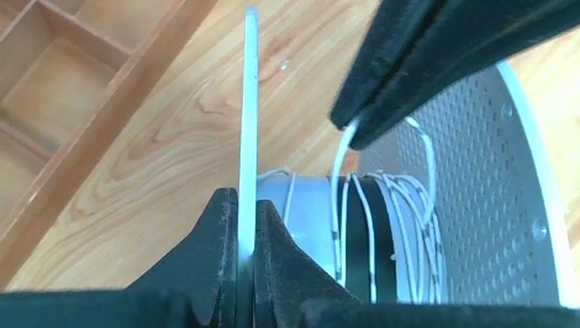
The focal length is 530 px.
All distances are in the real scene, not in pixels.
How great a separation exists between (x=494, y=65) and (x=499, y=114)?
0.040 ft

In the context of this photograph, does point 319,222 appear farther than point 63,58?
No

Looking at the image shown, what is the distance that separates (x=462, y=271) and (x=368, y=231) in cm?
3.0

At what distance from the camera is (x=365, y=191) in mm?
180

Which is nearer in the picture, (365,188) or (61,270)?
(365,188)

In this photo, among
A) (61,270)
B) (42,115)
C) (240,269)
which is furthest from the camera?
(42,115)

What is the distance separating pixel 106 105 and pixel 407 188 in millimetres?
224

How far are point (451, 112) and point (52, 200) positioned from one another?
0.267 metres

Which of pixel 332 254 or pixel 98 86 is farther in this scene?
pixel 98 86

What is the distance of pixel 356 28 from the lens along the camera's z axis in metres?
0.413

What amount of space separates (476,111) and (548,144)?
0.283m

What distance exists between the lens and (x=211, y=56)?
398 millimetres

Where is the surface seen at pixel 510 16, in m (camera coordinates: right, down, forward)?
(0.035, -0.024, 0.087)

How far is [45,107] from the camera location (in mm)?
373

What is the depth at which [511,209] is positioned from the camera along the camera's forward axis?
12.8 centimetres

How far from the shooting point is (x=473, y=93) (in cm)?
14.8

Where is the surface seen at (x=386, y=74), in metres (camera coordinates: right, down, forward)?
(0.020, -0.019, 0.112)

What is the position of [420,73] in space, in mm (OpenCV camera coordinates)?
(25, -18, 104)

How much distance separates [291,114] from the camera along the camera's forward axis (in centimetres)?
38.8

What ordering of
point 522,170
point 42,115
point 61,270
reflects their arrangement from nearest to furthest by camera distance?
1. point 522,170
2. point 61,270
3. point 42,115

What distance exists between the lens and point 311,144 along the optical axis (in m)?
0.382

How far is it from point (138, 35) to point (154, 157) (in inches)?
3.88

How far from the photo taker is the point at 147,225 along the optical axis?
35.7 cm
